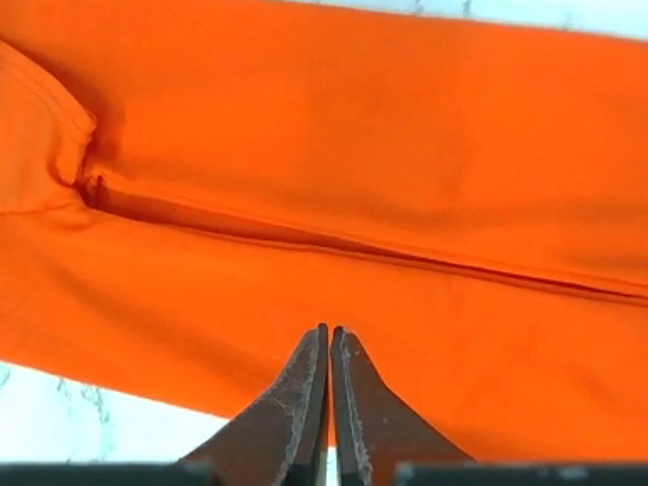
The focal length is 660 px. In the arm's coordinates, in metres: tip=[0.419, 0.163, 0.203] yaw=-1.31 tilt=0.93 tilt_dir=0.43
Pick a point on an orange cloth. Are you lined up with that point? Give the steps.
Orange cloth: at (593, 246)
Spot straight below the gripper: (408, 315)
Offset right in the image ≈ 0.086 m
Offset up in the image ≈ 0.033 m
Image right, in the arm's axes = (cos(yaw), sin(yaw)) = (cos(-1.31), sin(-1.31)) = (0.258, -0.966)
Image up, in the arm's axes = (-sin(yaw), cos(yaw)) = (0.966, 0.258)
Move = offset right × image right + offset up × image up = 0.086 × (0.258, -0.966) + 0.033 × (0.966, 0.258) = (0.054, -0.075) m
Goal = tip + move = (0.419, 0.163) + (0.054, -0.075) = (0.473, 0.088) m
Length of the move = √(0.054² + (-0.075)²) = 0.092 m
Lined up (within 0.02 m)? 0.092 ≥ 0.02, so no
